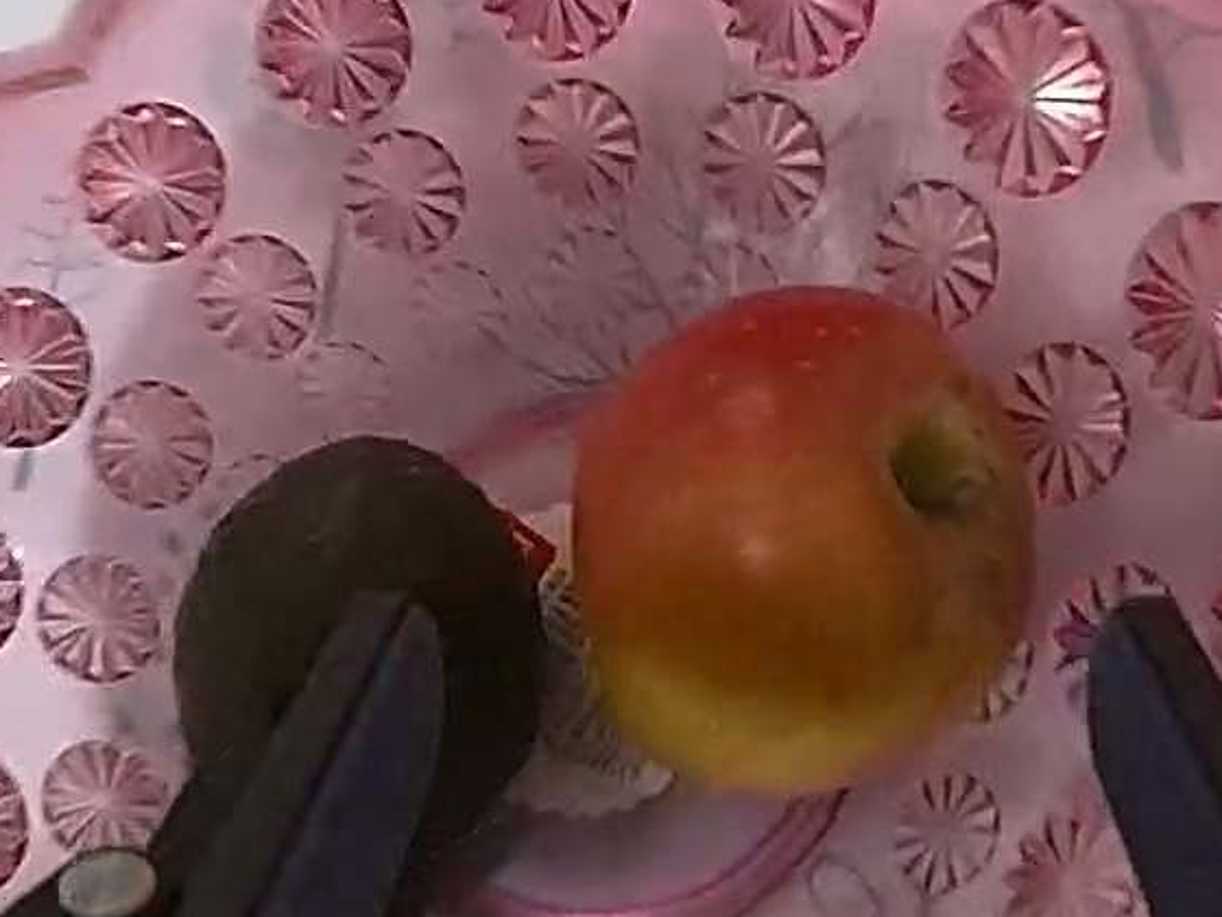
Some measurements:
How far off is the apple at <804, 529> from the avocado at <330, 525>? 7.0 cm or so.
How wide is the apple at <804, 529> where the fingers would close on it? 6.0 cm wide.
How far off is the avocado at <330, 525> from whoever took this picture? It's about 17.7 cm away.
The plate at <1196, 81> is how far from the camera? I'd estimate 17.3 cm.
